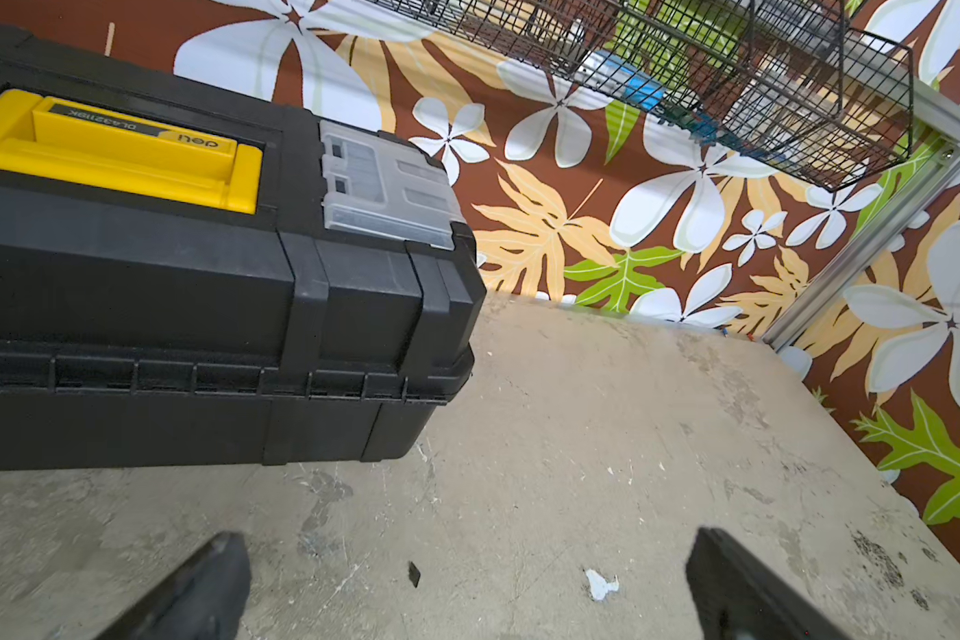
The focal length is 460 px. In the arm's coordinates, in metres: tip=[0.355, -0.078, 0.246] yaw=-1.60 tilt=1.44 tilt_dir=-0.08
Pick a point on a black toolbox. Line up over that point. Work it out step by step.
Black toolbox: at (57, 325)
Spot straight below the gripper: below the picture
Offset right in the picture ≈ -0.167 m
Offset up in the picture ≈ 0.119 m
Picture right, in the arm's axes = (cos(yaw), sin(yaw)) = (cos(-1.60), sin(-1.60)) = (-0.029, -1.000)
Picture up, in the arm's axes = (-sin(yaw), cos(yaw)) = (1.000, -0.029)
Move = offset right × picture right + offset up × picture up = -0.167 × (-0.029, -1.000) + 0.119 × (1.000, -0.029) = (0.124, 0.164) m
Goal = tip + move = (0.355, -0.078) + (0.124, 0.164) = (0.479, 0.086) m
Distance to move = √(0.124² + 0.164²) = 0.206 m
Lined up to begin with (within 0.02 m)? 0.206 ≥ 0.02, so no
